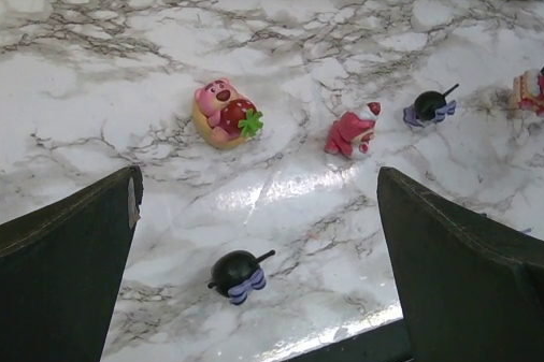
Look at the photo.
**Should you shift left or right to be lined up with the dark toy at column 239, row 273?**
That's left.

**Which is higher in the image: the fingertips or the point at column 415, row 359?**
In the image, the fingertips appear higher than the point at column 415, row 359.

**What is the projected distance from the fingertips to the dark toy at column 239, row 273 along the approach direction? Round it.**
Still 0.03 meters.

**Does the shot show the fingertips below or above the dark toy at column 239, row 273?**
The fingertips appear above the dark toy at column 239, row 273 in the shot.

